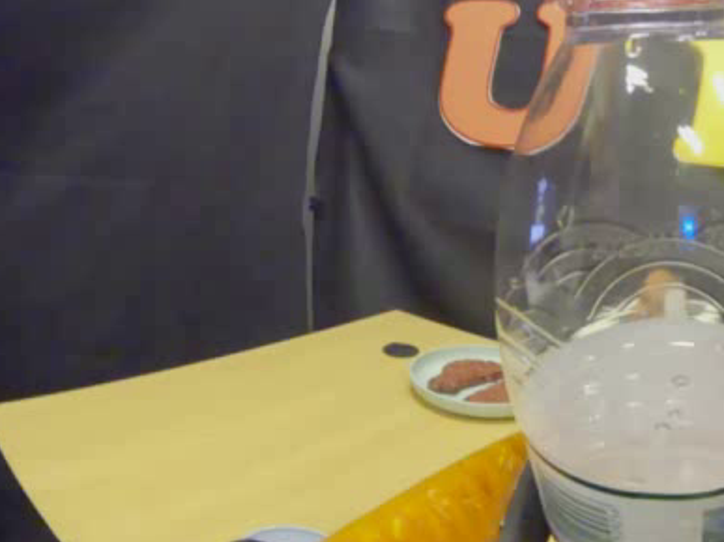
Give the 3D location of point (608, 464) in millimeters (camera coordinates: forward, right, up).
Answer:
(93, 38, -39)

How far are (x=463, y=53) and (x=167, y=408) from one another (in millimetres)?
847

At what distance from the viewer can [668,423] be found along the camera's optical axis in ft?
0.281

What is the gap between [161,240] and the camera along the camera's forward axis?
121.0 cm

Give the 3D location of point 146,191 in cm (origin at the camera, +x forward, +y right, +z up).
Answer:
(118.3, -45.3, 15.5)

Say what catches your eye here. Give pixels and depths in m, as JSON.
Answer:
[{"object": "round plate", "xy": [453, 378], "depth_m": 0.793}, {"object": "orange ribbed tray", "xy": [425, 522], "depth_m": 0.111}, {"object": "table", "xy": [201, 447], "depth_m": 0.674}, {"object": "bottle", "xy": [665, 307], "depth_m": 0.082}]

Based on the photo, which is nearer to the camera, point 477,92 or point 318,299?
point 477,92

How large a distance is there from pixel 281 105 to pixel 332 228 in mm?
313

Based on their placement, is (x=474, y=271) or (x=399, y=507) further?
(x=474, y=271)

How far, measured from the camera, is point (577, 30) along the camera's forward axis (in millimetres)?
87

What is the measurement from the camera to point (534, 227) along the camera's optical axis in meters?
0.095

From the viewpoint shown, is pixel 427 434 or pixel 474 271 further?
pixel 474 271

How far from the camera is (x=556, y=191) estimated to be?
0.090 meters

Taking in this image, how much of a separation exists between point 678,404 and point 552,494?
3.9cm

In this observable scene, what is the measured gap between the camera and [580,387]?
0.093m

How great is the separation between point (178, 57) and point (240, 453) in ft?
2.897

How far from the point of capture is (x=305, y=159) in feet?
4.336

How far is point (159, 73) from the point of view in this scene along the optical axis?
1.152 metres
